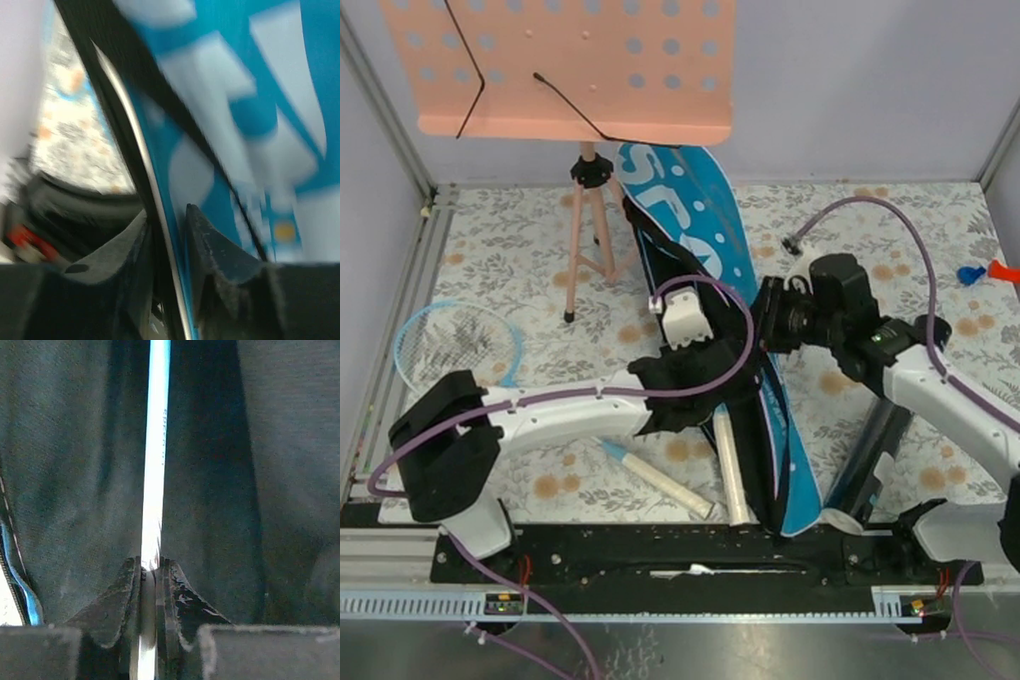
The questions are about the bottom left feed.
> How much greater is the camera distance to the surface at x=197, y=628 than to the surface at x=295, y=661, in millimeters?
46 millimeters
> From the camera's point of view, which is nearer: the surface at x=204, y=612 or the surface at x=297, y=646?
the surface at x=297, y=646
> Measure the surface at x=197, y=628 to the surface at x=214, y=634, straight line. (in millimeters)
46 millimeters
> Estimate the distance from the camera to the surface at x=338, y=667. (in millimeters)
31 millimeters
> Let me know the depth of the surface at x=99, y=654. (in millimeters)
41 millimeters
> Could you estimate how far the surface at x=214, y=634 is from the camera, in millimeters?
33 millimeters
